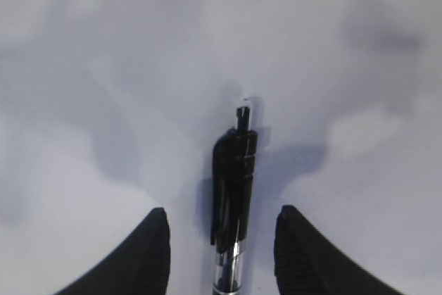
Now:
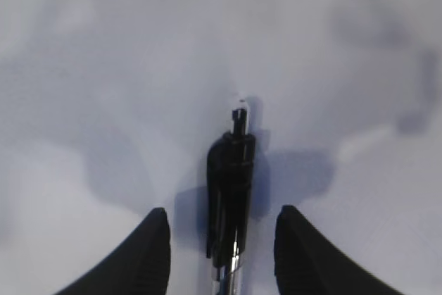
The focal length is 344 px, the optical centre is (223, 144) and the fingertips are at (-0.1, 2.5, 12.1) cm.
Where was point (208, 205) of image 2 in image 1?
[213, 195]
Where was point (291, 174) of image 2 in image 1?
[290, 167]
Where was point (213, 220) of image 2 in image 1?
[217, 210]
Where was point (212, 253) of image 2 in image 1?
[216, 240]
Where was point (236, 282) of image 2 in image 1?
[238, 267]
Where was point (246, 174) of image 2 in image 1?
[248, 167]
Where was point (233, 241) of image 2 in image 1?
[235, 230]
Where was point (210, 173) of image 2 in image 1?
[215, 166]
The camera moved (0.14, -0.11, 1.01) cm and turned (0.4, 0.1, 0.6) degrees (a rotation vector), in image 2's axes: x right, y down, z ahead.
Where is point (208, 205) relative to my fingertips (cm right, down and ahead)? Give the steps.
In image 1: (213, 195)
Lens distortion: small
With the camera's turn undone = (213, 195) rotated by (-0.4, -0.1, -0.6) degrees = (213, 198)
Parallax in y = 198 - 205 = -7 px, too small to triangulate
Depth ≈ 12.4 cm
Right of the camera = (x - centre x) · depth / focal length = (208 - 223) · 12.4 / 344 = -0.5 cm
Down from the camera = (y - centre y) · depth / focal length = (205 - 144) · 12.4 / 344 = 2.2 cm
From the fingertips = (right, down, depth) - fingertips = (-0.5, 2.2, 12.4) - (-0.1, 2.5, 12.1) = (-0.4, -0.3, 0.3) cm
Between the fingers? yes
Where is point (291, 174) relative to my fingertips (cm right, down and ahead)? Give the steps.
In image 1: (290, 167)
Lens distortion: small
With the camera's turn undone = (290, 167) rotated by (-0.4, -0.1, -0.6) degrees = (290, 169)
Parallax in y = 169 - 174 = -5 px, too small to triangulate
Depth ≈ 12.6 cm
Right of the camera = (x - centre x) · depth / focal length = (291 - 223) · 12.6 / 344 = 2.5 cm
Down from the camera = (y - centre y) · depth / focal length = (174 - 144) · 12.6 / 344 = 1.1 cm
From the fingertips = (right, down, depth) - fingertips = (2.5, 1.1, 12.6) - (-0.1, 2.5, 12.1) = (2.6, -1.4, 0.5) cm
Between the fingers? maybe
